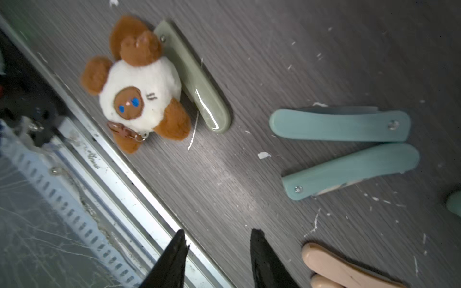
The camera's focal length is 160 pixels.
Operator: up/down in my cam frame to face the small brown-and-white toy at pixel (x=139, y=92)
Robot: up
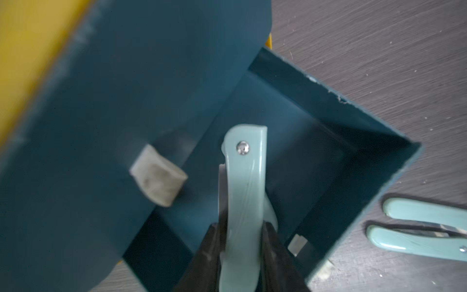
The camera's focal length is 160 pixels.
Operator: up/down in my cam frame to face the open blue drawer at pixel (x=328, y=106)
Robot: up
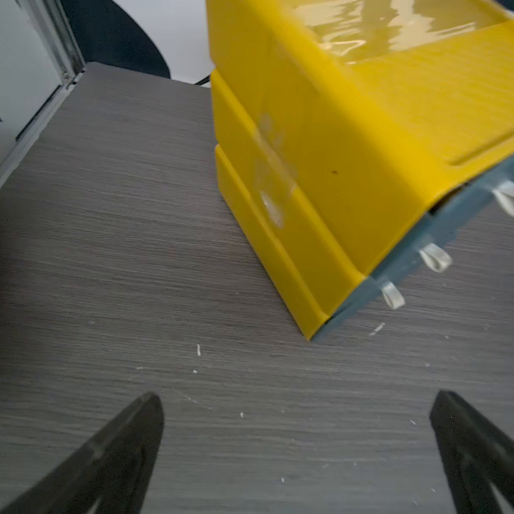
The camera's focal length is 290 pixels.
Operator: up/down in my cam frame to face the yellow drawer chest at pixel (x=363, y=168)
Robot: up
